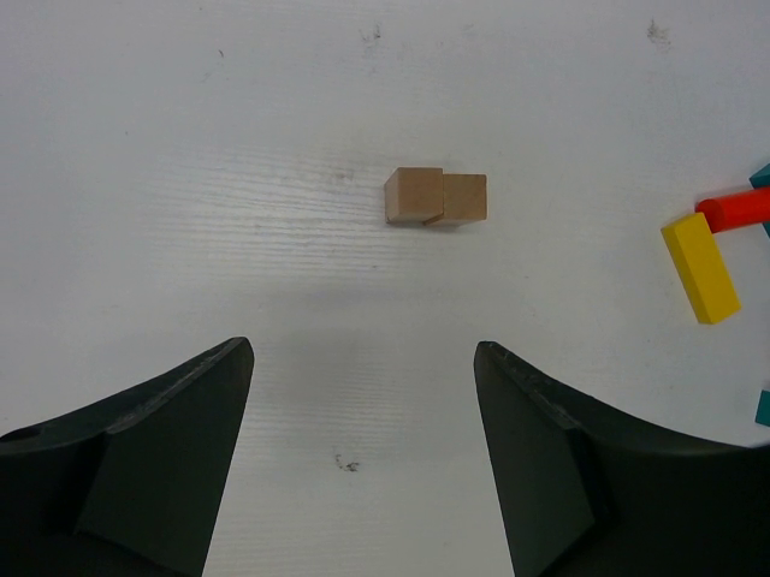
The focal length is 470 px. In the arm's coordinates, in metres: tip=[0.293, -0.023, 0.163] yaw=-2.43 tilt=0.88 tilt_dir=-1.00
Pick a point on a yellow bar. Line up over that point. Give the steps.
Yellow bar: pixel (691, 243)
Where the gripper would land: (332, 319)
Gap right in the picture ≈ 0.241 m
Gap up in the picture ≈ 0.053 m
Picture right, in the arm's axes = (cos(yaw), sin(yaw)) = (cos(-2.43), sin(-2.43)) = (-0.757, -0.653)
Picture up, in the arm's axes = (-sin(yaw), cos(yaw)) = (0.653, -0.757)
Move = gap right · picture right + gap up · picture up = 0.241 · (-0.757, -0.653) + 0.053 · (0.653, -0.757) = (-0.148, -0.197) m
New position = tip + move = (0.293, -0.023) + (-0.148, -0.197) = (0.145, -0.220) m
Length of the move = √((-0.148)² + (-0.197)²) = 0.246 m
Lined up already (within 0.02 m)? 0.246 ≥ 0.02, so no
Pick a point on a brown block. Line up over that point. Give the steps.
Brown block: pixel (413, 189)
Where the gripper would land: (332, 319)
Gap right in the picture ≈ 0.039 m
Gap up in the picture ≈ 0.073 m
Picture right, in the arm's axes = (cos(yaw), sin(yaw)) = (cos(-2.43), sin(-2.43)) = (-0.757, -0.653)
Picture up, in the arm's axes = (-sin(yaw), cos(yaw)) = (0.653, -0.757)
Move = gap right · picture right + gap up · picture up = 0.039 · (-0.757, -0.653) + 0.073 · (0.653, -0.757) = (0.018, -0.081) m
New position = tip + move = (0.293, -0.023) + (0.018, -0.081) = (0.311, -0.104) m
Length of the move = √(0.018² + (-0.081)²) = 0.083 m
Lined up already (within 0.02 m)? 0.083 ≥ 0.02, so no
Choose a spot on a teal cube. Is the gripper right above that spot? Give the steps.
Teal cube: pixel (763, 411)
Where the gripper would land: (332, 319)
Gap right in the picture ≈ 0.315 m
Gap up in the picture ≈ -0.068 m
Picture right, in the arm's axes = (cos(yaw), sin(yaw)) = (cos(-2.43), sin(-2.43)) = (-0.757, -0.653)
Picture up, in the arm's axes = (-sin(yaw), cos(yaw)) = (0.653, -0.757)
Move = gap right · picture right + gap up · picture up = 0.315 · (-0.757, -0.653) + (-0.068) · (0.653, -0.757) = (-0.283, -0.154) m
New position = tip + move = (0.293, -0.023) + (-0.283, -0.154) = (0.010, -0.177) m
Length of the move = √((-0.283)² + (-0.154)²) = 0.322 m
Lined up (within 0.02 m)? 0.322 ≥ 0.02, so no
